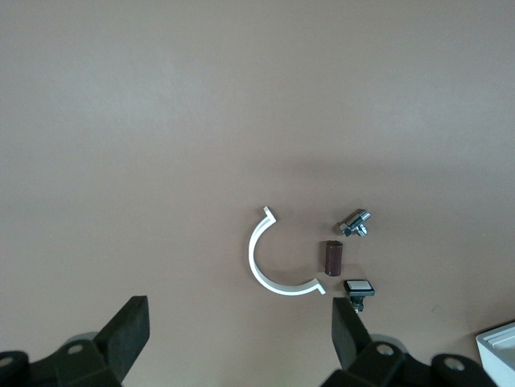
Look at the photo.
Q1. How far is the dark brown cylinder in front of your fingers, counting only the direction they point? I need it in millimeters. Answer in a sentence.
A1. Ignoring sideways offset, the dark brown cylinder is ahead of the fingertips along the approach axis by 404 mm.

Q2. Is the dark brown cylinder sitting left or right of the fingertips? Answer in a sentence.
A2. With respect to the fingers, the dark brown cylinder is located on the right.

